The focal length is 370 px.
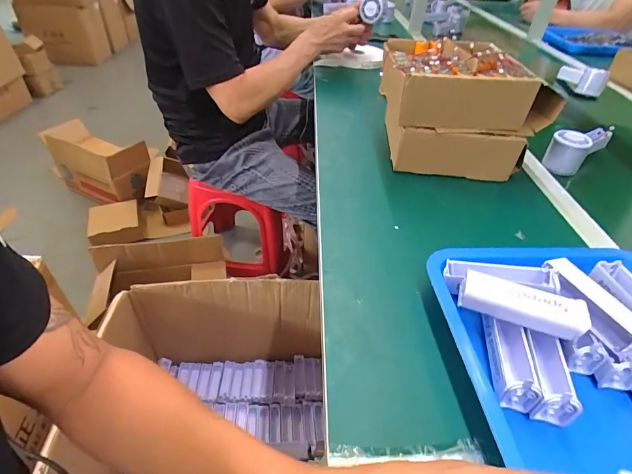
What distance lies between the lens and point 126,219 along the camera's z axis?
161.2 centimetres

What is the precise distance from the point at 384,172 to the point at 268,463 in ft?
1.564

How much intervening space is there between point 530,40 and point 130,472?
1859 millimetres

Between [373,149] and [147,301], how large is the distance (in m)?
0.587

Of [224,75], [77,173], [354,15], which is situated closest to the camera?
[224,75]

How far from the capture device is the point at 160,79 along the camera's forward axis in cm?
91.2

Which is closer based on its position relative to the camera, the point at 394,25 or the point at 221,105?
the point at 221,105

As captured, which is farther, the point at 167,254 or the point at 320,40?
the point at 167,254

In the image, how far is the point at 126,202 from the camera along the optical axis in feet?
5.328

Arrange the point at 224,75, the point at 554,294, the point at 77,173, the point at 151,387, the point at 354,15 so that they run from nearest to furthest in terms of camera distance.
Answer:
the point at 151,387 < the point at 554,294 < the point at 224,75 < the point at 354,15 < the point at 77,173

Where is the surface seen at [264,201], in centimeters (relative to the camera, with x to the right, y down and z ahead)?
(-14.4, -9.9, 102.2)

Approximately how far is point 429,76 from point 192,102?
0.611 m

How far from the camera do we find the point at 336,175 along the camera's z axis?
22.64 inches

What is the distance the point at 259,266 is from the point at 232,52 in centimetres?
65.9

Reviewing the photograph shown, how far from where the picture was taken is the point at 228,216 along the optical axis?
4.969 feet

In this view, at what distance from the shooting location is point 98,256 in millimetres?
1151

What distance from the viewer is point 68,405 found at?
11.53 inches

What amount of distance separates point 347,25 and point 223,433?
0.978 m

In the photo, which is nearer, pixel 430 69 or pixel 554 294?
pixel 554 294

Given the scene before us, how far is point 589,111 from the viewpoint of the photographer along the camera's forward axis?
40.59 inches

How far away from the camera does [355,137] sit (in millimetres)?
699

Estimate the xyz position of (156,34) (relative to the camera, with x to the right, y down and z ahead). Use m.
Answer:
(-0.345, -0.438, 0.795)

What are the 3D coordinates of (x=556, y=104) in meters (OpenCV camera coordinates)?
(0.350, -0.192, 0.535)
